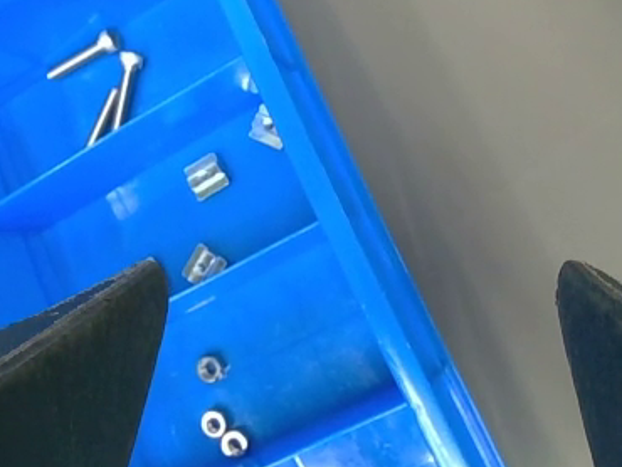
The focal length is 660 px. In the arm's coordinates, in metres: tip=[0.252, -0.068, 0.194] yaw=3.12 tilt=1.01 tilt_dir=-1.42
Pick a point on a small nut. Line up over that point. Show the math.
Small nut: pixel (232, 444)
Going straight down, the gripper lands at: (461, 269)
Error right in the image ~ -0.119 m
Error up in the image ~ -0.092 m
Image right, in the arm's axes = (cos(yaw), sin(yaw)) = (cos(3.12), sin(3.12)) = (-1.000, 0.022)
Image up, in the arm's axes = (-sin(yaw), cos(yaw)) = (-0.022, -1.000)
Move = error right * image right + error up * image up = -0.119 * (-1.000, 0.022) + (-0.092) * (-0.022, -1.000) = (0.121, 0.089) m
New position = tip + move = (0.252, -0.068) + (0.121, 0.089) = (0.373, 0.021) m
Distance to move = sqrt(0.121**2 + 0.089**2) = 0.150 m
Lined up before the move (within 0.02 m)? 0.150 >= 0.02, so no
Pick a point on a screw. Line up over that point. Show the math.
Screw: pixel (105, 44)
Going straight down, the gripper lands at: (461, 269)
Error right in the image ~ -0.195 m
Error up in the image ~ 0.122 m
Image right, in the arm's axes = (cos(yaw), sin(yaw)) = (cos(3.12), sin(3.12)) = (-1.000, 0.022)
Image up, in the arm's axes = (-sin(yaw), cos(yaw)) = (-0.022, -1.000)
Move = error right * image right + error up * image up = -0.195 * (-1.000, 0.022) + 0.122 * (-0.022, -1.000) = (0.192, -0.126) m
New position = tip + move = (0.252, -0.068) + (0.192, -0.126) = (0.444, -0.194) m
Distance to move = sqrt(0.192**2 + (-0.126)**2) = 0.230 m
Lined up before the move (within 0.02 m)? 0.230 >= 0.02, so no
